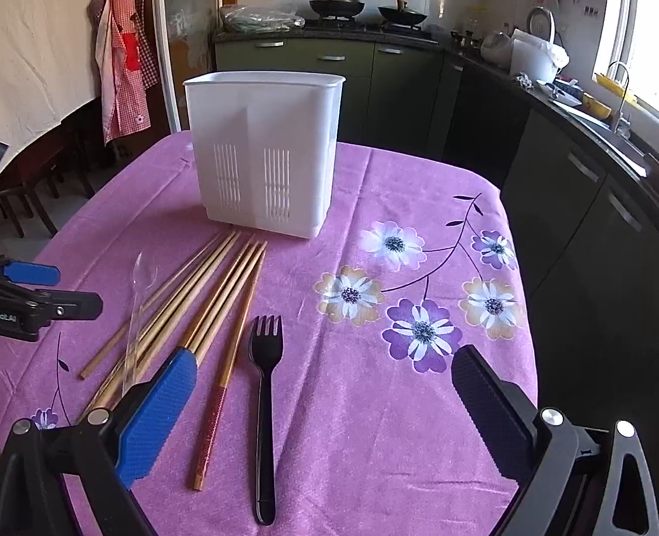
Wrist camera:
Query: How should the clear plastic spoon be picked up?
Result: Gently by the handle, without squeezing hard.
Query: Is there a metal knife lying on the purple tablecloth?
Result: No, there is no metal knife on the tablecloth.
Query: Find the difference in distance from the camera, the white slotted utensil holder @ 266,153 versus the black plastic fork @ 264,387. Tell me briefly.
Result: About 37 mm further away.
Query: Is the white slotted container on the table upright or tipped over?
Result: Upright
